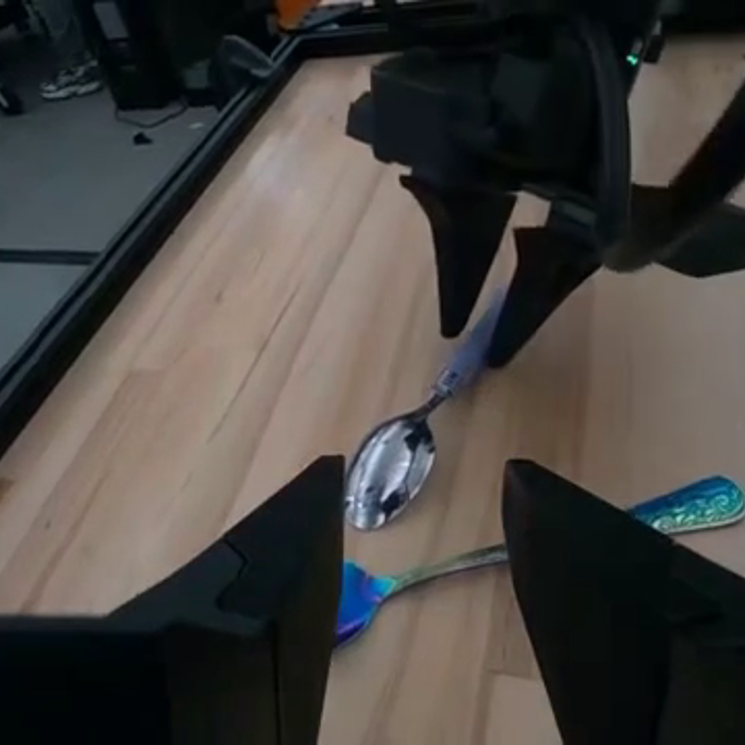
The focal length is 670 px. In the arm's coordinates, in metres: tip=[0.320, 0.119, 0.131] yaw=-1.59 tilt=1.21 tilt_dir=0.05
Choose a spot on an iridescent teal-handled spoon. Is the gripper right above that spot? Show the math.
Iridescent teal-handled spoon: at (702, 503)
Going straight down, the gripper lands: below the picture
Gap right in the picture ≈ 0.089 m
Gap up in the picture ≈ 0.088 m
Picture right, in the arm's axes = (cos(yaw), sin(yaw)) = (cos(-1.59), sin(-1.59)) = (-0.019, -1.000)
Picture up, in the arm's axes = (-sin(yaw), cos(yaw)) = (1.000, -0.019)
Move = gap right × picture right + gap up × picture up = 0.089 × (-0.019, -1.000) + 0.088 × (1.000, -0.019) = (0.086, -0.091) m
New position = tip + move = (0.320, 0.119) + (0.086, -0.091) = (0.406, 0.028) m
Distance to move = √(0.086² + (-0.091)²) = 0.125 m
Lined up (within 0.02 m)? 0.125 ≥ 0.02, so no
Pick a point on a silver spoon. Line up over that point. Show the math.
Silver spoon: at (402, 460)
Going straight down, the gripper lands: below the picture
Gap right in the picture ≈ -0.022 m
Gap up in the picture ≈ 0.122 m
Picture right, in the arm's axes = (cos(yaw), sin(yaw)) = (cos(-1.59), sin(-1.59)) = (-0.019, -1.000)
Picture up, in the arm's axes = (-sin(yaw), cos(yaw)) = (1.000, -0.019)
Move = gap right × picture right + gap up × picture up = -0.022 × (-0.019, -1.000) + 0.122 × (1.000, -0.019) = (0.122, 0.020) m
New position = tip + move = (0.320, 0.119) + (0.122, 0.020) = (0.442, 0.139) m
Distance to move = √(0.122² + 0.020²) = 0.124 m
Lined up to begin with (within 0.02 m)? 0.124 ≥ 0.02, so no
